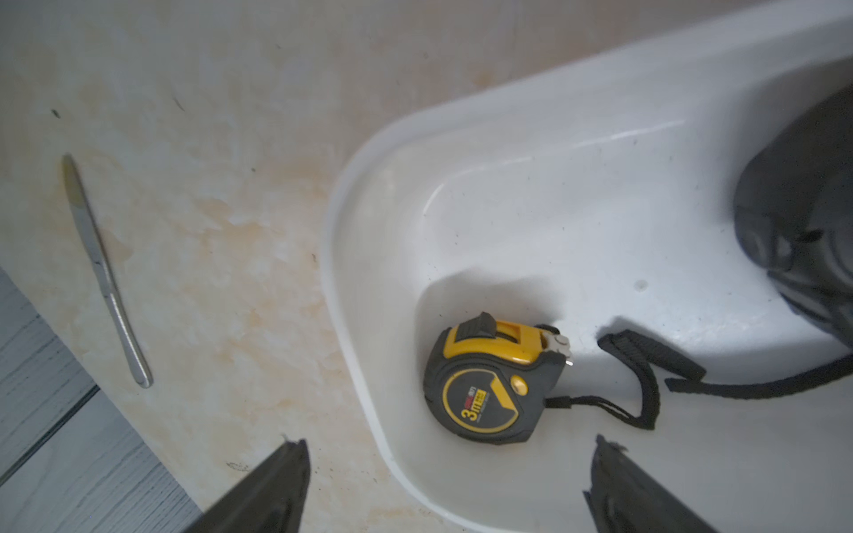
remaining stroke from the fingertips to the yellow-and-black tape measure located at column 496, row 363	1.7 inches
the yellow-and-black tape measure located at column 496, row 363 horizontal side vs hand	Right
